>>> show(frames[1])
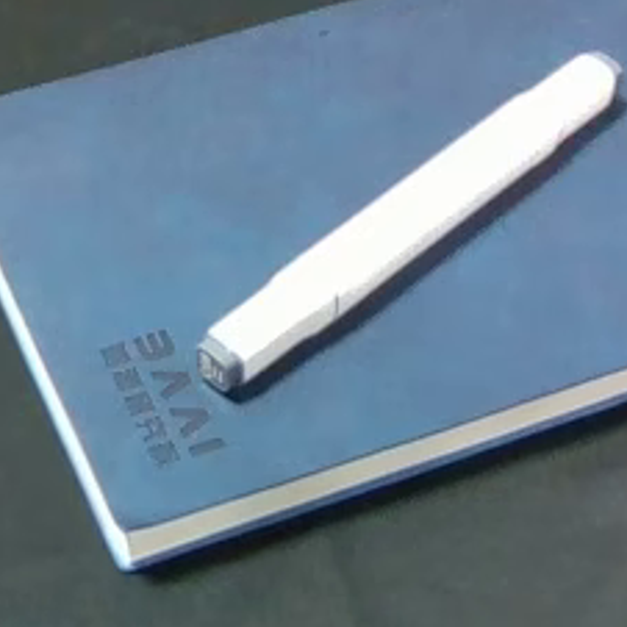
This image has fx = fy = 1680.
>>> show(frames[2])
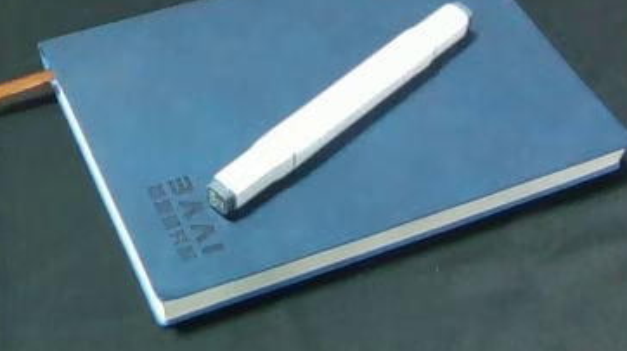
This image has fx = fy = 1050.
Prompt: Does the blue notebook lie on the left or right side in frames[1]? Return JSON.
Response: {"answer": "left"}

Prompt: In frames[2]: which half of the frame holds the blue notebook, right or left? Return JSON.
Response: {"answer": "left"}

